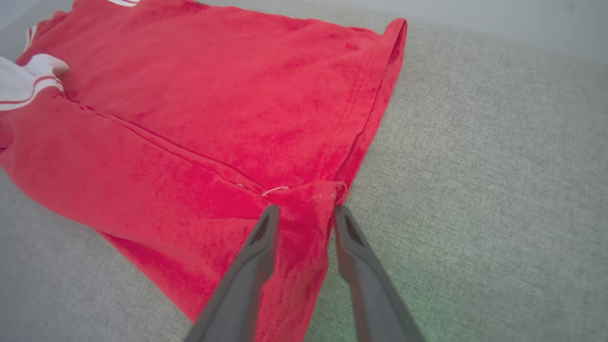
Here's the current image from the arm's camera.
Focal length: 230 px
**Question:** The surface at x=534, y=296 and the surface at x=318, y=56: which is further from the camera?
**Answer:** The surface at x=318, y=56

**Question:** From where this photo was taken, how far away is the garment @ x=204, y=94 (meters)?
**Answer:** 0.171 m

**Question:** Using depth, how far is the garment @ x=204, y=94 from the surface at x=449, y=274 (meters)?
**Answer:** 0.191 m

**Question:** How much extra distance from the camera does the surface at x=94, y=95 have compared with the surface at x=292, y=179 (meters)?
**Answer:** 0.056 m

**Question:** What depth does the camera see the surface at x=459, y=239 at (meters)?
**Answer:** 0.126 m

**Question:** What's the z-distance of the surface at x=497, y=40 from the camera (meters)?
**Answer:** 0.201 m

